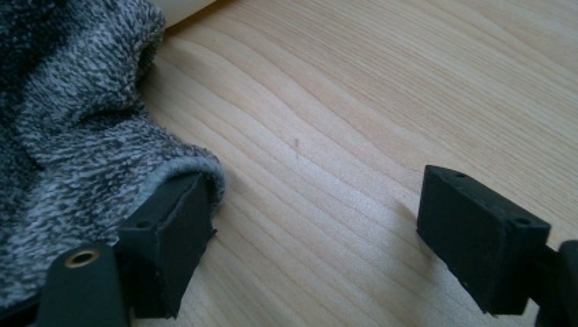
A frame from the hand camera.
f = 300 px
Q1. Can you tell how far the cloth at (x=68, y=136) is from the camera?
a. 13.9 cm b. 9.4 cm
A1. b.

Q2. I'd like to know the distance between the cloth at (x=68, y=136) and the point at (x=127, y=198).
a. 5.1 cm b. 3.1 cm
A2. b.

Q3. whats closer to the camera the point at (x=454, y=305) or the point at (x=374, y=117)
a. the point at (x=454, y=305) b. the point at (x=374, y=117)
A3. a.

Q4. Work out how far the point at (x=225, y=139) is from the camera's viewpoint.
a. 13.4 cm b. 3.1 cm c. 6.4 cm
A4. a.

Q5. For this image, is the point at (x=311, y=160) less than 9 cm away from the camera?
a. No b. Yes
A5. a.

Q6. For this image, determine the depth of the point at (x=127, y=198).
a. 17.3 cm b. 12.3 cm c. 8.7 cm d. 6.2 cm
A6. c.

